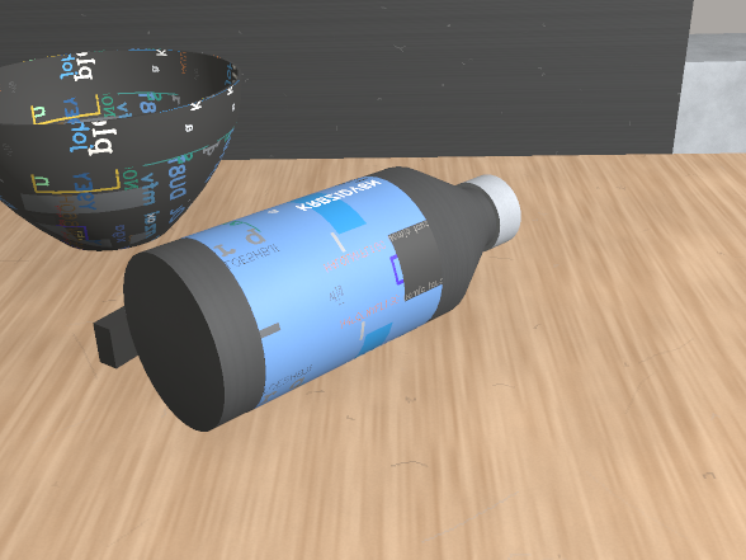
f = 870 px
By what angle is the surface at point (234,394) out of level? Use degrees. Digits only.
78
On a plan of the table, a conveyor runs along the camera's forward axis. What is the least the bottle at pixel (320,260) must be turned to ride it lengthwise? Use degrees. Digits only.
48
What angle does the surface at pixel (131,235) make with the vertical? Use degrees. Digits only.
43
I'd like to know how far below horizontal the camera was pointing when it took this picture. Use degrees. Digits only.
27
